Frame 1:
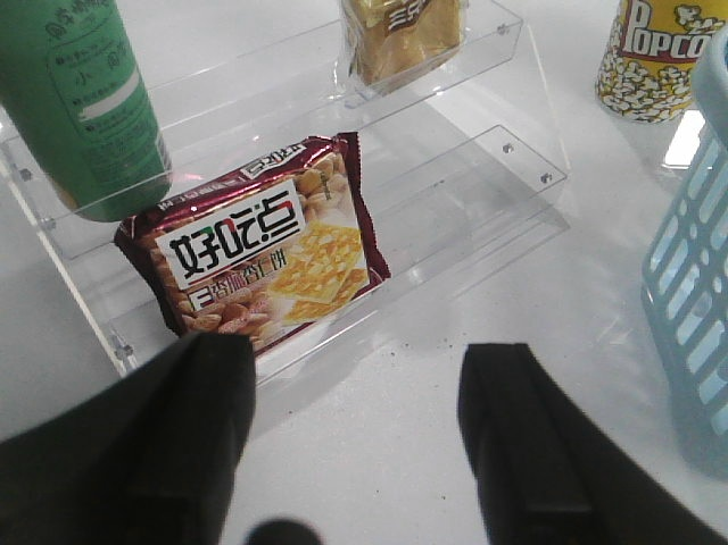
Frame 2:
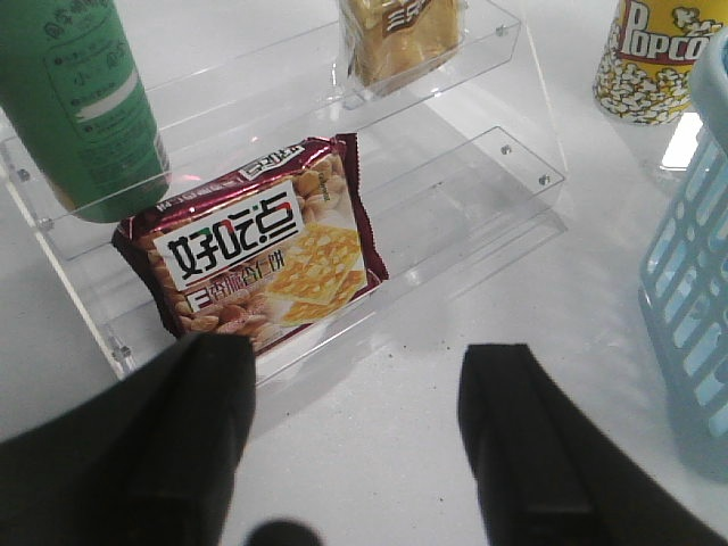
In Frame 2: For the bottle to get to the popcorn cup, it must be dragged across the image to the right.
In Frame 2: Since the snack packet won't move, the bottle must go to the right in the image to meet it.
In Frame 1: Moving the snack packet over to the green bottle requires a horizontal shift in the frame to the left.
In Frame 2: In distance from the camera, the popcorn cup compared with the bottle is farther.
